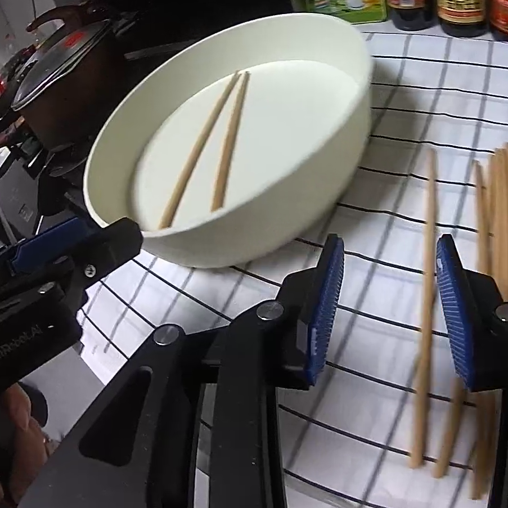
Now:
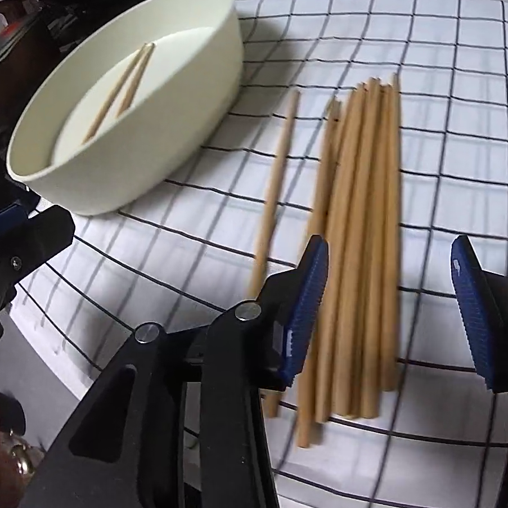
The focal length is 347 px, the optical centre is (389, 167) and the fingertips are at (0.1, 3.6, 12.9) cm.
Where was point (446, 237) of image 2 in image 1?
out of view
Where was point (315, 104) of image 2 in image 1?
[454, 167]
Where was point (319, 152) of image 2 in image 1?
[473, 221]
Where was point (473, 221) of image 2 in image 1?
out of view
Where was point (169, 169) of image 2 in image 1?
[302, 227]
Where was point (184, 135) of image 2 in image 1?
[326, 195]
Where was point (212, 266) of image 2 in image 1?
[368, 338]
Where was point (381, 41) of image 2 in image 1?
[505, 99]
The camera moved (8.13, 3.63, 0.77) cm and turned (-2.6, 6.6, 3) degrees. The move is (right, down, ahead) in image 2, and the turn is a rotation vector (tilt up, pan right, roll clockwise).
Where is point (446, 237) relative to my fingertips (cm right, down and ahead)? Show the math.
Match in image 1: out of view, so can't triangulate
Depth by eye ≈ 19.8 cm
Right of the camera = (x - centre x) · depth / focal length = (446 - 389) · 19.8 / 347 = 3.3 cm
Down from the camera = (y - centre y) · depth / focal length = (237 - 167) · 19.8 / 347 = 4.0 cm
Offset = (right, down, depth) - fingertips = (3.3, 4.0, 19.8) - (0.1, 3.6, 12.9) = (3.2, 0.4, 6.9) cm
If I closed now, would that point be between the fingertips? no
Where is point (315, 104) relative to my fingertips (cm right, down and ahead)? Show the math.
Match in image 1: (454, 167)
Lens distortion: small
Without the rotation = (454, 167) rotated by (2.6, -6.6, -3) degrees = (413, 149)
Shift in x = 413 - 315 = 98 px
Pixels from centre = 413 - 389 = 24 px
Depth = (focal length · move right - pixels from centre · move ahead) / shift = (347 · 8.13 - 24 · 0.77) / 98 = (2821.11 - 18.48) / 98 = 2802.63 / 98 = 28.6 cm
Right of the camera = (x - centre x) · depth / focal length = (315 - 389) · 28.6 / 347 = -6.1 cm
Down from the camera = (y - centre y) · depth / focal length = (104 - 167) · 28.6 / 347 = -5.2 cm
Offset = (right, down, depth) - fingertips = (-6.1, -5.2, 28.6) - (0.1, 3.6, 12.9) = (-6.2, -8.8, 15.7) cm
If I closed now, would that point be between the fingertips? no
